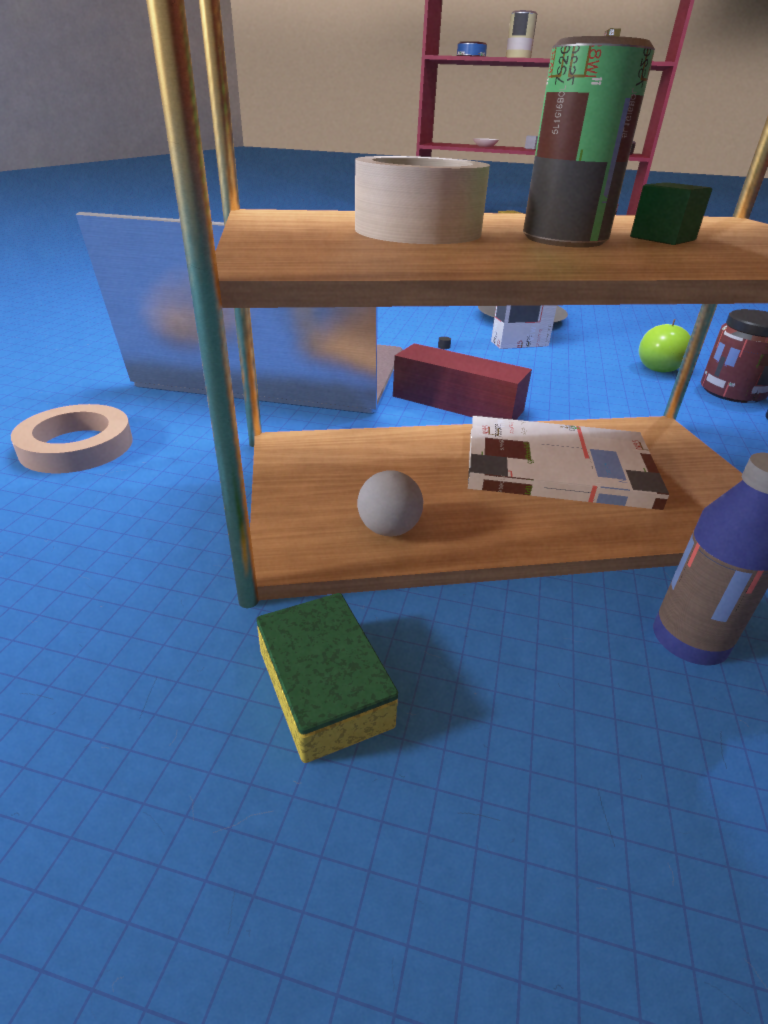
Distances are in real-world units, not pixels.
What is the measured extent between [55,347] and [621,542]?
33.72 inches

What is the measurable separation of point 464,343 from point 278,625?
2.344ft

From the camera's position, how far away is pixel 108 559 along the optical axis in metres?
0.486

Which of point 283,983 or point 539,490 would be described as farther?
point 539,490

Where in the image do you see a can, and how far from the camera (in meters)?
(585,138), 0.387 meters

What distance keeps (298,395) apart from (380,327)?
0.353m

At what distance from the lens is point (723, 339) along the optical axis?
2.582 ft

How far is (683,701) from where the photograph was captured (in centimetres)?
38.9

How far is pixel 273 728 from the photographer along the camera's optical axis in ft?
1.185

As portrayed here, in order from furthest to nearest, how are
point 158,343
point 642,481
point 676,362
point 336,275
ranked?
point 676,362, point 158,343, point 642,481, point 336,275

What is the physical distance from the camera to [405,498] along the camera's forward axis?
0.469 metres

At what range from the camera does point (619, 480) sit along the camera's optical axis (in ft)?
1.831

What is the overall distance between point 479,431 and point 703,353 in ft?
1.896

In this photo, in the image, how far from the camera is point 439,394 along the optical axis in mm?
742

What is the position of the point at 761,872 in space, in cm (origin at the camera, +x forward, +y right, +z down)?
(30.2, 19.9, 19.0)

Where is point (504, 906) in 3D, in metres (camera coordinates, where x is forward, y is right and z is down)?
(0.285, 0.060, 0.196)

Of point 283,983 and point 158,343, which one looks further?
point 158,343

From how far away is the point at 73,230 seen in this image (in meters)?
1.630
